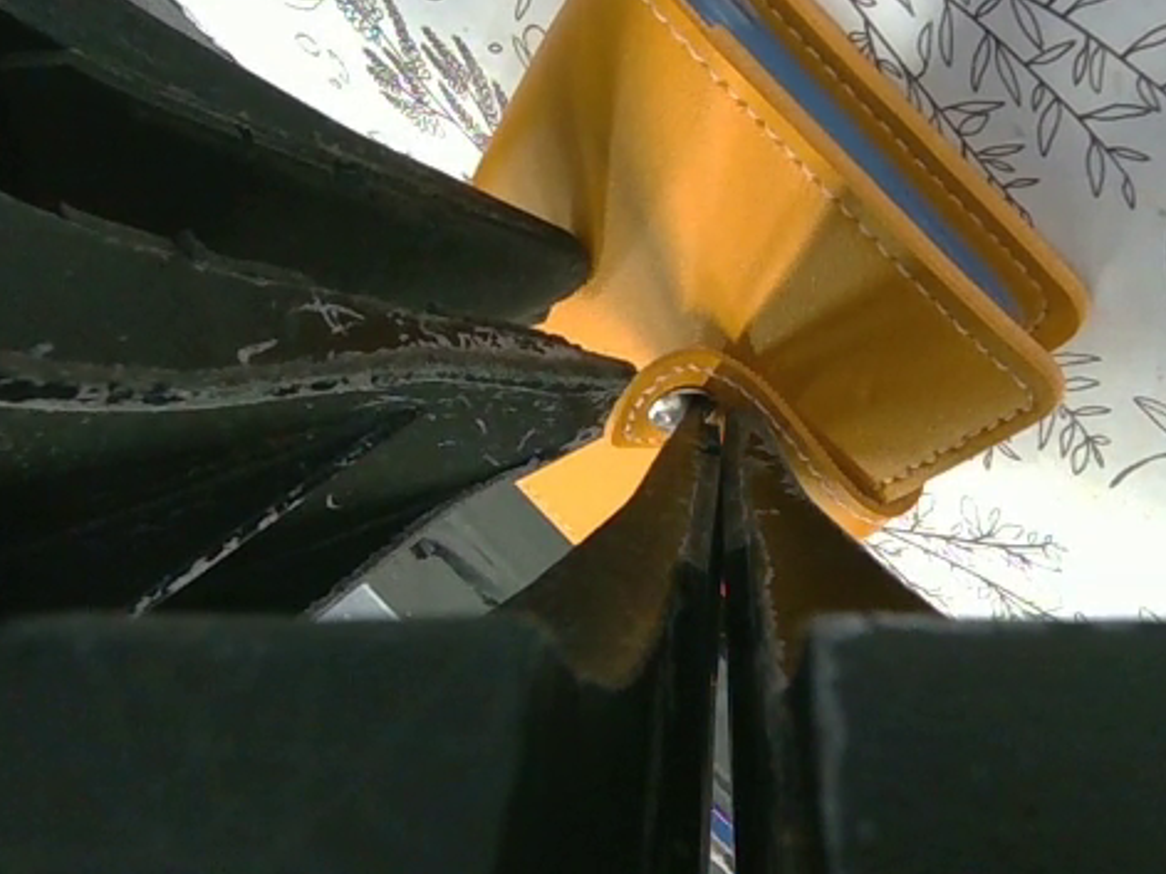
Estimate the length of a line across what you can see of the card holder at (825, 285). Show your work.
Physical size: about 7.6 cm
Edges: (518, 92), (915, 501)
Apparent size = sqrt((915 - 518)^2 + (501 - 92)^2) = 570 px
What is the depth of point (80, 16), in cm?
10.1
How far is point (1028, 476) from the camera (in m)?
0.145
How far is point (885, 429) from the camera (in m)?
0.135
